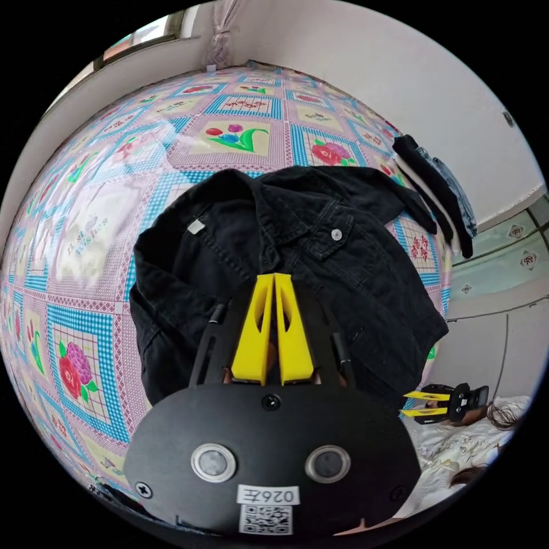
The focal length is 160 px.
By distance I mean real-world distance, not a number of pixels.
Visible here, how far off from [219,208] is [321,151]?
12.25 inches

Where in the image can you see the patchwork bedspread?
(246,123)

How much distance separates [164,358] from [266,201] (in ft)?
0.768

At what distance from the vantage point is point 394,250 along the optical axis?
0.260 meters

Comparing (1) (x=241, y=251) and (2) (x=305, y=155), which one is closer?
(1) (x=241, y=251)

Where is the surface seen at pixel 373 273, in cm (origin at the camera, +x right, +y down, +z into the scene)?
(16.2, -0.9, 24.4)

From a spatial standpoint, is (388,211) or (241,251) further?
(388,211)

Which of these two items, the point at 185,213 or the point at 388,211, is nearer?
the point at 185,213

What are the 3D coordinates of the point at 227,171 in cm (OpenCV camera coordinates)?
(-7.1, -15.2, 19.0)

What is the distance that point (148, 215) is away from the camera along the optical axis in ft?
0.644

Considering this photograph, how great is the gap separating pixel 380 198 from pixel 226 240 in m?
0.359

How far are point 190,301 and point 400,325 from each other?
0.352 metres

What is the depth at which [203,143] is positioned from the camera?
0.249 m

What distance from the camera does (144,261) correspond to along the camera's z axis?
0.493ft

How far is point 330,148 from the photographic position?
0.333 meters

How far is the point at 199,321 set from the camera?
0.174 metres

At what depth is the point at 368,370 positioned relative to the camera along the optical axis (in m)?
0.214

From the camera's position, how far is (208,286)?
0.640 feet
